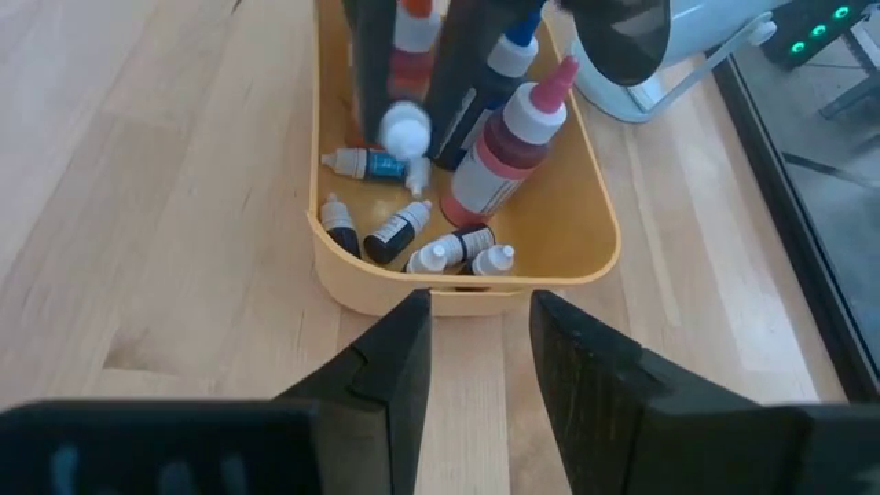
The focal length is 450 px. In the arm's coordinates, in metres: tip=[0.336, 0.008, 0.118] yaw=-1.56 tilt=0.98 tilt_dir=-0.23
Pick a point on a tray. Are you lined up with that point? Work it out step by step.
Tray: pixel (550, 261)
Going straight down, the gripper lands at: (370, 428)
Gap right in the image ≈ 0.088 m
Gap up in the image ≈ 0.087 m
Image right, in the arm's axes = (cos(yaw), sin(yaw)) = (cos(-1.56), sin(-1.56)) = (0.011, -1.000)
Image up, in the arm's axes = (-sin(yaw), cos(yaw)) = (1.000, 0.011)
Move = gap right × image right + gap up × image up = 0.088 × (0.011, -1.000) + 0.087 × (1.000, 0.011) = (0.088, -0.087) m
Goal = tip + move = (0.336, 0.008) + (0.088, -0.087) = (0.424, -0.079) m
Length of the move = √(0.088² + (-0.087)²) = 0.124 m
Lined up (within 0.02 m)? 0.124 ≥ 0.02, so no
